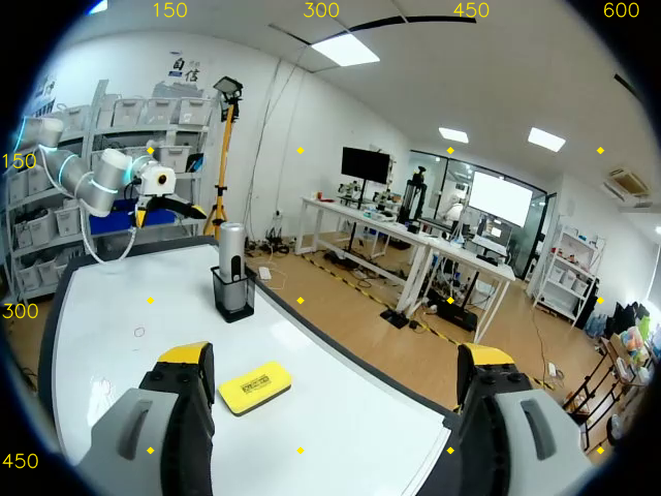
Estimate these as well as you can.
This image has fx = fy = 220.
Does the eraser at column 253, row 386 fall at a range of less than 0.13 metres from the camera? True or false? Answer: False.
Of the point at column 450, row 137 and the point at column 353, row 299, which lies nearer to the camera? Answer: From the camera's viewpoint, the closer of the point at column 450, row 137 and the point at column 353, row 299 is the point at column 353, row 299.
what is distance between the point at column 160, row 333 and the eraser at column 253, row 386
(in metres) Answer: The real-world distance between the point at column 160, row 333 and the eraser at column 253, row 386 is approximately 0.23 metres.
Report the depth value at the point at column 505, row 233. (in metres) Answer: The picture puts the point at column 505, row 233 at a depth of 1.59 metres.
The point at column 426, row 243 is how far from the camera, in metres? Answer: The point at column 426, row 243 sits 1.65 metres from the camera.
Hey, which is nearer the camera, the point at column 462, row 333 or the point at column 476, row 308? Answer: Of the point at column 462, row 333 and the point at column 476, row 308, nearest the camera position is the point at column 462, row 333.
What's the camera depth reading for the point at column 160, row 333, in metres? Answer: In this image, the depth of the point at column 160, row 333 is roughly 0.30 metres.
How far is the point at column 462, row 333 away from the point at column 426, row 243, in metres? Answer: As the crow flies, the point at column 462, row 333 to the point at column 426, row 243 is 0.99 metres.
